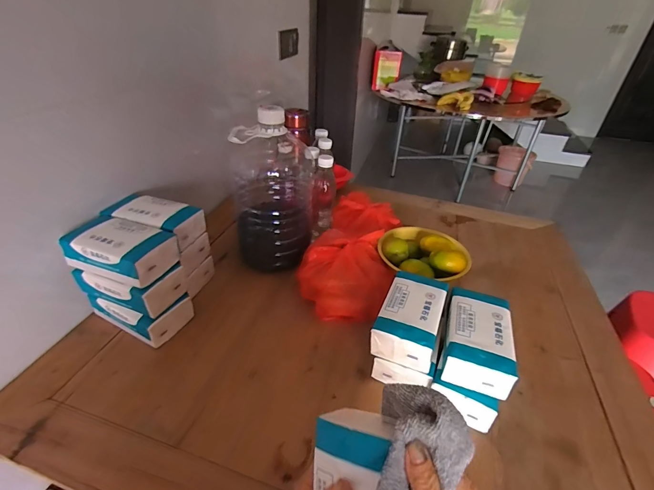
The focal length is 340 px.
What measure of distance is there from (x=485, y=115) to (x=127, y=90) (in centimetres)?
242.2

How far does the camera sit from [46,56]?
0.483m

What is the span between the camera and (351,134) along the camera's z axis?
2523 millimetres

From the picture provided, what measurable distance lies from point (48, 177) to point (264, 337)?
17.58 inches

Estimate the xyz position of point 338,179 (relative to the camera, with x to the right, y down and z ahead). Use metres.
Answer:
(0.035, -0.204, 1.064)

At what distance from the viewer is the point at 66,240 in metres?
0.545

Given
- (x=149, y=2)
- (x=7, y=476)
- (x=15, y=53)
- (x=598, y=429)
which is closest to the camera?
(x=15, y=53)

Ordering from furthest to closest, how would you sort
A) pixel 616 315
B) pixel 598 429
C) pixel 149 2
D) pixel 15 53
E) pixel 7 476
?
pixel 616 315 → pixel 149 2 → pixel 7 476 → pixel 598 429 → pixel 15 53

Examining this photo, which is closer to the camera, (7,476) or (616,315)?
(7,476)

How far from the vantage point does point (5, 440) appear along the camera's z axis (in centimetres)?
45.9

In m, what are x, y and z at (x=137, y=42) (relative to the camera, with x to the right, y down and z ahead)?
(-0.388, -0.416, 0.702)

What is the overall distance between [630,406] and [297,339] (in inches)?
21.37

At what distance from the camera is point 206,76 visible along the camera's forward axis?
102.3 cm

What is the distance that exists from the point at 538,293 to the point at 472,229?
26.4 cm

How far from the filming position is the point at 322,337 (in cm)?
61.8

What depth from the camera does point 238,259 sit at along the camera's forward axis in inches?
31.49

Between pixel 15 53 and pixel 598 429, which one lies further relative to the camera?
pixel 598 429

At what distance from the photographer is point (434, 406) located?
0.272 m

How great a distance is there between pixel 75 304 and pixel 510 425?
752 millimetres

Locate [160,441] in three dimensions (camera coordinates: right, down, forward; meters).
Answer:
(-0.225, 0.266, 0.463)

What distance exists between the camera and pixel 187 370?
558 mm

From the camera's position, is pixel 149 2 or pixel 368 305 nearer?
pixel 368 305

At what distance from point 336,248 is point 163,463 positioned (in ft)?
1.383
